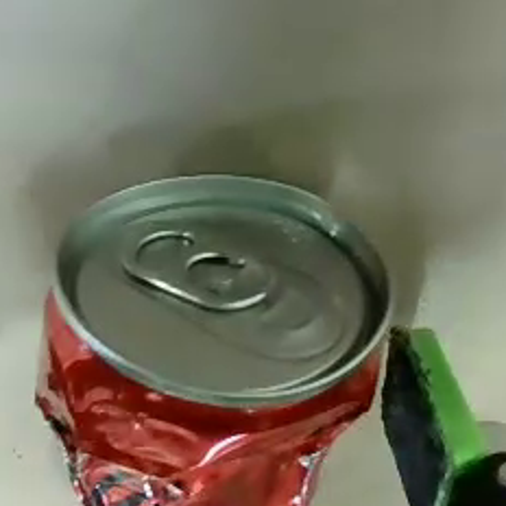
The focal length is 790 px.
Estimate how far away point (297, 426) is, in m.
0.109
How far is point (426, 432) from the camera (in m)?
0.111
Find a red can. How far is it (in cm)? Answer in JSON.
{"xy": [219, 306], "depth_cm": 11.3}
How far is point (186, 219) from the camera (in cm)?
12.6
